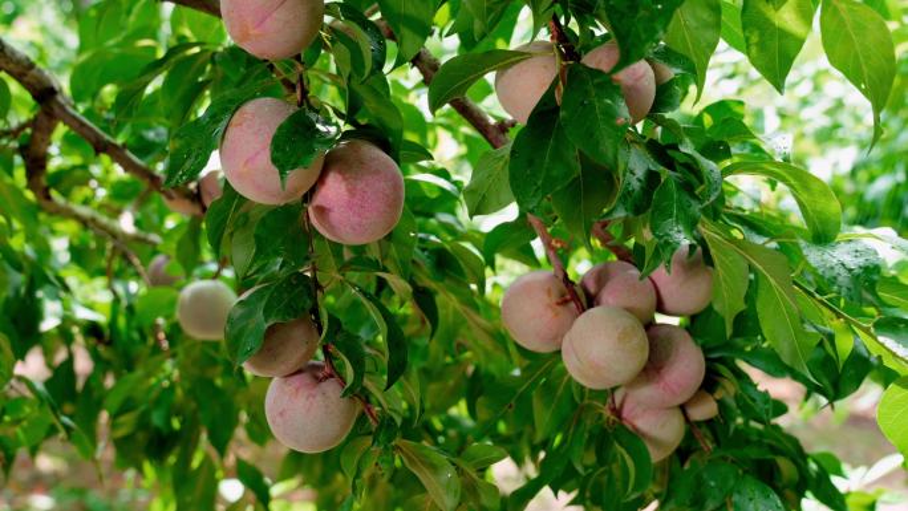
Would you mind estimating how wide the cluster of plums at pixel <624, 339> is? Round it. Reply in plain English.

Approximately 5 inches.

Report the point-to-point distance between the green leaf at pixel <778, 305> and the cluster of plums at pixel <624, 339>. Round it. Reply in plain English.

It comes to 4 inches.

